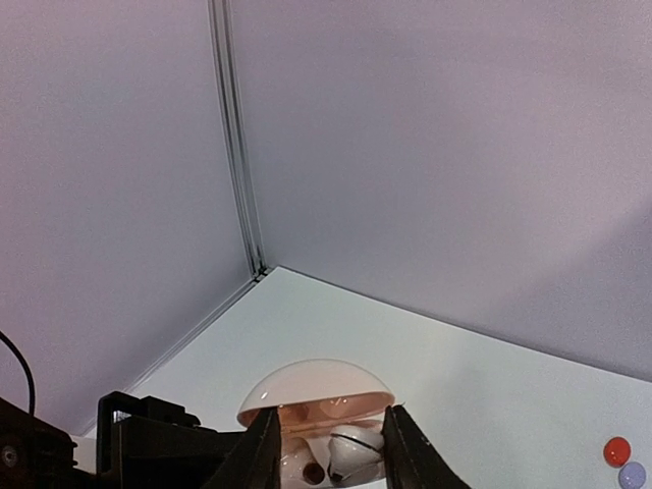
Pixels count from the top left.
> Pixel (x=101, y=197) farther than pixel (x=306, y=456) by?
15.2 inches
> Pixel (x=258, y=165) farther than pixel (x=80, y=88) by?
12.5 inches
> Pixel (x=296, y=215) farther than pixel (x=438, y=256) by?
5.1 inches
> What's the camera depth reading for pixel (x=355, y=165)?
23.1 inches
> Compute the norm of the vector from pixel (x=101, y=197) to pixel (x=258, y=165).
13.0 inches
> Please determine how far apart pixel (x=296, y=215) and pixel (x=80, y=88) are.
18.8 inches
